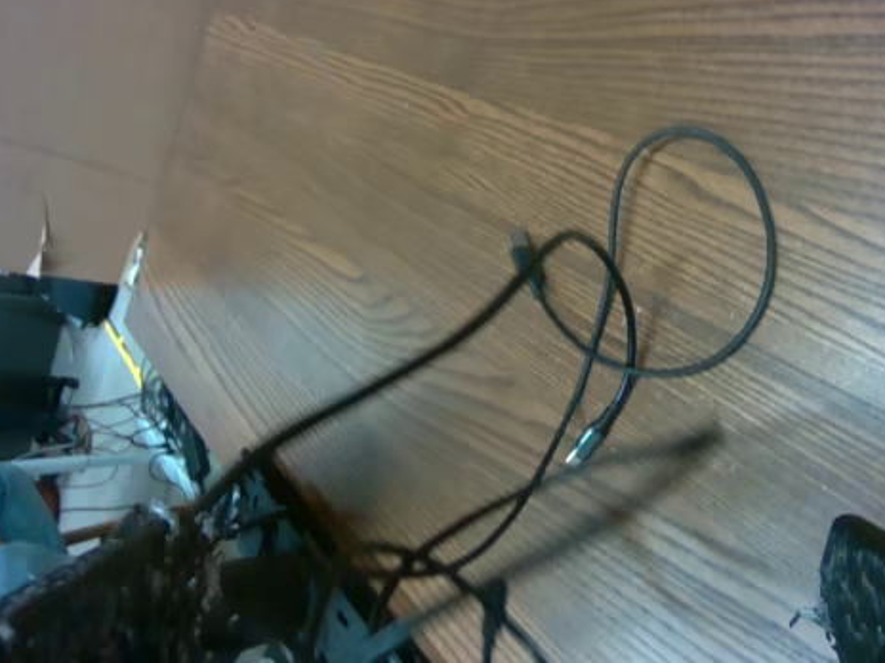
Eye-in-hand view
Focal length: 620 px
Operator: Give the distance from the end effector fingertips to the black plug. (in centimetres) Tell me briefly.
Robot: The Euclidean distance from the gripper fingertips to the black plug is 32.8 centimeters.
